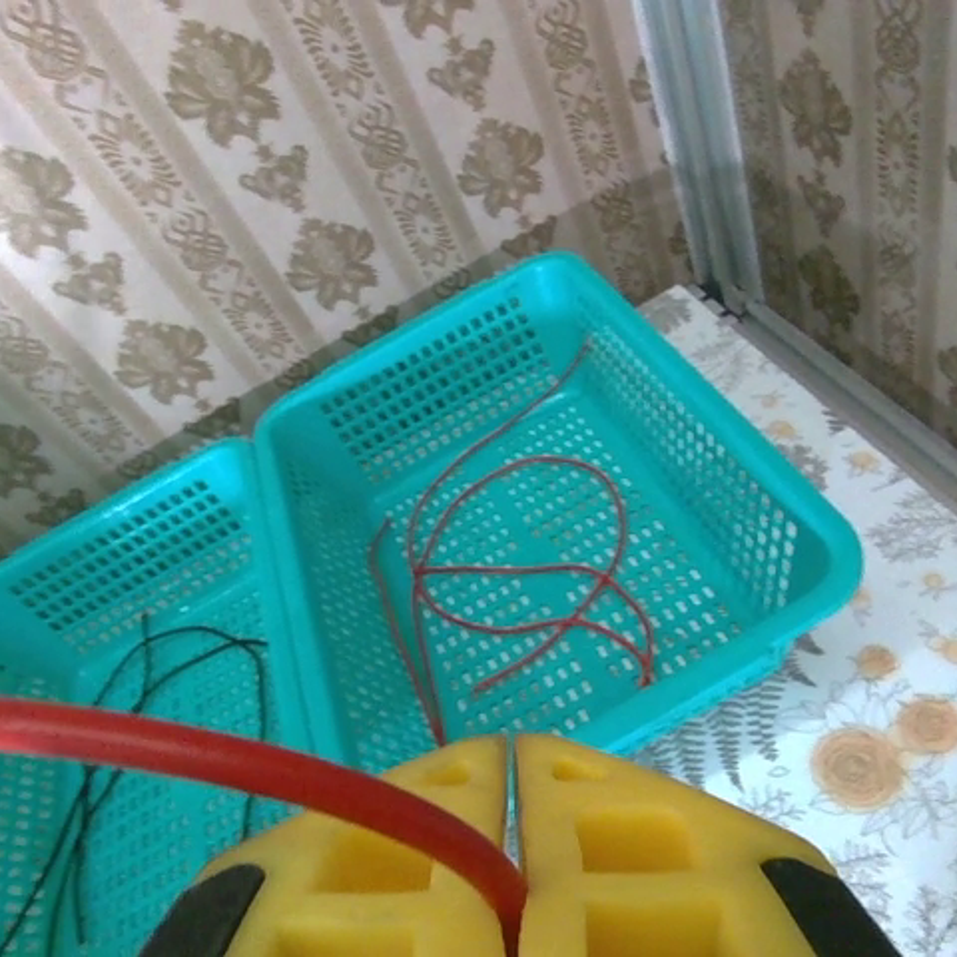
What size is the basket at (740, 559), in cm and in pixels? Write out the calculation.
Real size: about 26.3 cm
Opposite edges: (296, 661), (740, 414)
Size in pixels = sqrt((740 - 296)^2 + (661 - 414)^2) = 508 px
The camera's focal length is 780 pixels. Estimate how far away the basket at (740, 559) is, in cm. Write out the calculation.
Depth = focal length * real size / size in pixels = 780 * 26.3 / 508 = 40.4 cm
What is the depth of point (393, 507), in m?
0.60
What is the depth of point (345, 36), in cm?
47.7
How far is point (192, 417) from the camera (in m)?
0.60
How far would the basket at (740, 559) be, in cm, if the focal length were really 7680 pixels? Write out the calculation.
Depth = focal length * real size / size in pixels = 7680 * 26.3 / 508 = 397.6 cm
